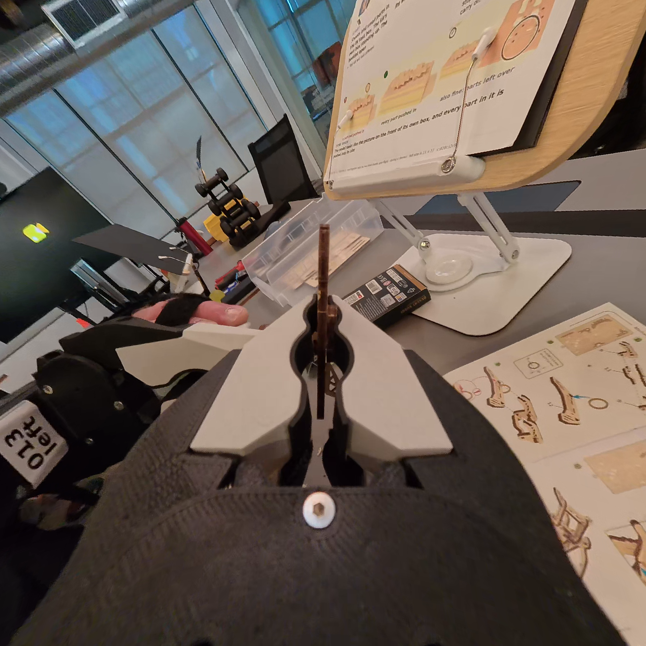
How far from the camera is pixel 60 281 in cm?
295.5

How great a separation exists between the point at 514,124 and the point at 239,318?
220mm

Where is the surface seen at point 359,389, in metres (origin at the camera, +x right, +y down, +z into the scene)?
(0.011, 0.019, 0.079)

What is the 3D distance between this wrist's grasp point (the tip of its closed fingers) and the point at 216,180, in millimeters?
1265

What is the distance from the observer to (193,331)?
13.8 cm

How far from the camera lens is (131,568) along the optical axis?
0.042m

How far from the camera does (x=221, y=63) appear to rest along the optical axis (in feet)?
13.716

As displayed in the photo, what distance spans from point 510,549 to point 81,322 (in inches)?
158.86

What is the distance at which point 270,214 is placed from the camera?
1224mm

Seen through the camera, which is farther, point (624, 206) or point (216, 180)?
point (216, 180)

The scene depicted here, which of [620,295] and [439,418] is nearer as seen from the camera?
[439,418]

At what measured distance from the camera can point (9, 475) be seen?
0.428 feet

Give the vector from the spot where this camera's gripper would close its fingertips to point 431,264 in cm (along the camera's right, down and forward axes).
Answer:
(16.3, -7.3, 25.6)

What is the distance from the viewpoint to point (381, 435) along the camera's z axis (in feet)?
0.218

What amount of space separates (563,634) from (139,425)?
0.618 feet

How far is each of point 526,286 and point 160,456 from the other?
366 mm

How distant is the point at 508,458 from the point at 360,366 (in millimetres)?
43

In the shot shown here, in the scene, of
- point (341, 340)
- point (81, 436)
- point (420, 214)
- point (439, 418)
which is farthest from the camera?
point (420, 214)

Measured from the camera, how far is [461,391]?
0.800ft

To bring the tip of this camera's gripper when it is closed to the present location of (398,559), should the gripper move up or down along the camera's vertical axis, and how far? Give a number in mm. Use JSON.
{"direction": "down", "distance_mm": 53}

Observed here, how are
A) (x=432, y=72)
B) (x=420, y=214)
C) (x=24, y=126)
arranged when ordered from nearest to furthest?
(x=432, y=72)
(x=420, y=214)
(x=24, y=126)

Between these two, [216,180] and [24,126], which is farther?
[24,126]

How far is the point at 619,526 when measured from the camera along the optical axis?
0.521 feet

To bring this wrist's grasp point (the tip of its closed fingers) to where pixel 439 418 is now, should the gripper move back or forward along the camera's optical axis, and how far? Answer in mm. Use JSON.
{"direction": "back", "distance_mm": 81}

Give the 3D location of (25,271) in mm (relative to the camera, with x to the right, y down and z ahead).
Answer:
(-3084, -531, 2805)

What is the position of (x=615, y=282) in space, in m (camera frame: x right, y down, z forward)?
(0.280, -0.039, 0.260)

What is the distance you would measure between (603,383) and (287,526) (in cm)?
26.2
